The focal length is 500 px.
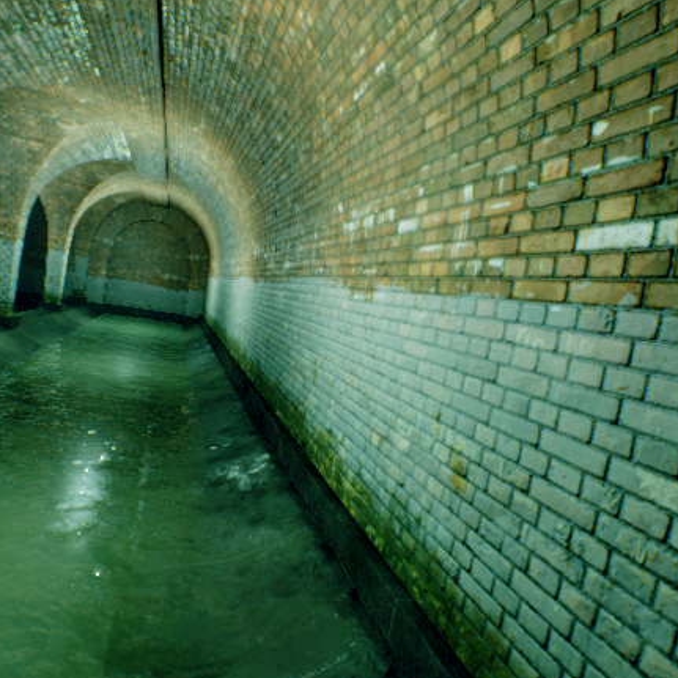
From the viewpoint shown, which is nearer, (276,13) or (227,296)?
(276,13)

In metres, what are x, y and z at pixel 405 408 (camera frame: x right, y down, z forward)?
(0.38, 0.41, 2.97)

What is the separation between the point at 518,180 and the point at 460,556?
168 cm

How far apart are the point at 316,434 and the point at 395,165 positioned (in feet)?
7.67

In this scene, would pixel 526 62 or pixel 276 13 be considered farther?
pixel 276 13

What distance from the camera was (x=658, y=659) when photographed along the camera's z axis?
141 cm

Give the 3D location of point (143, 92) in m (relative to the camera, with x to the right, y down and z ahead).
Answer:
(-2.90, -3.65, 7.38)

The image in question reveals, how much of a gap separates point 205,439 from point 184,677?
382 centimetres

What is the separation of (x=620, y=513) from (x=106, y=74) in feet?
26.1

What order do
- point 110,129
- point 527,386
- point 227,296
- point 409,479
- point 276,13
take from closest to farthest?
point 527,386
point 409,479
point 276,13
point 110,129
point 227,296

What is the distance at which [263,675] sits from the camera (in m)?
2.50

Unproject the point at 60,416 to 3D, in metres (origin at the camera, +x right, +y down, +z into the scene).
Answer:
(-3.83, 1.06, 6.70)

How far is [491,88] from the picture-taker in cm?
237

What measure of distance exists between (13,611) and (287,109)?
190 inches

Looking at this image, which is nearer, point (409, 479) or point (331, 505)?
point (409, 479)

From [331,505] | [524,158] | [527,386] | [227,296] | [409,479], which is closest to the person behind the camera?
[527,386]

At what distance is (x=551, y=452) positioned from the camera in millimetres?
1869

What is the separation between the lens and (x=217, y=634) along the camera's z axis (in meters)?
2.80

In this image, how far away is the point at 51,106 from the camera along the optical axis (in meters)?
8.83

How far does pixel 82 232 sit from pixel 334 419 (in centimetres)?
1832

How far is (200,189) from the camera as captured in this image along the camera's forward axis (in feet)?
43.0

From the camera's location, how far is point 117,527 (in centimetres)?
409

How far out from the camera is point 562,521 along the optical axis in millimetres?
1779
